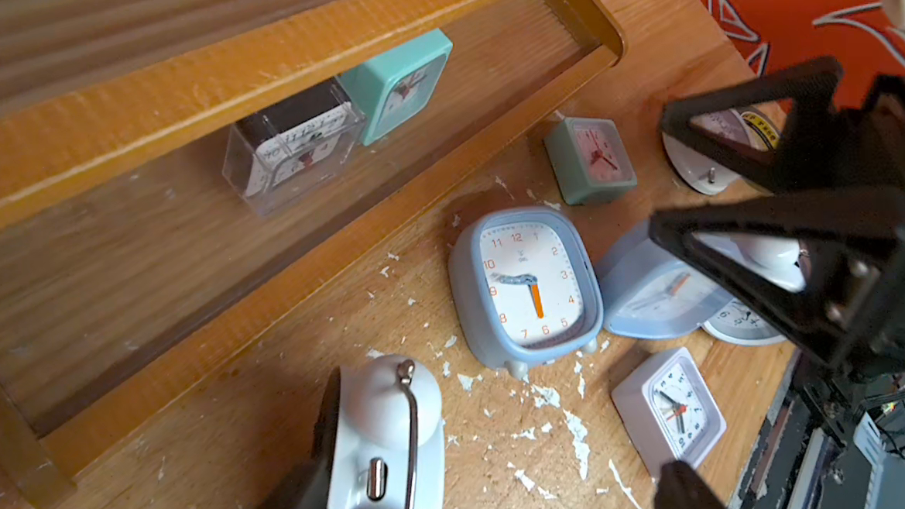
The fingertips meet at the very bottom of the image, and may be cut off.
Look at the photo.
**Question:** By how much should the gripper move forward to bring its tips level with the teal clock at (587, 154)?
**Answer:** That'd be 320 mm.

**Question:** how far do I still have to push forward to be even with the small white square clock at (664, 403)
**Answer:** Looks like 190 mm.

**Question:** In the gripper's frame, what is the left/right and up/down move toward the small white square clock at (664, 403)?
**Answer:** The gripper should go 122 mm to the right and 191 mm down.

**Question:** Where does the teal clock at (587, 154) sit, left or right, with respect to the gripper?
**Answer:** Right, no doubt.

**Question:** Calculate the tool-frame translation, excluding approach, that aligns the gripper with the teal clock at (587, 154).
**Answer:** In the end effector's frame, pointing the fingers straight at the teal clock at (587, 154) calls for a shift of 82 mm to the right and 76 mm down.

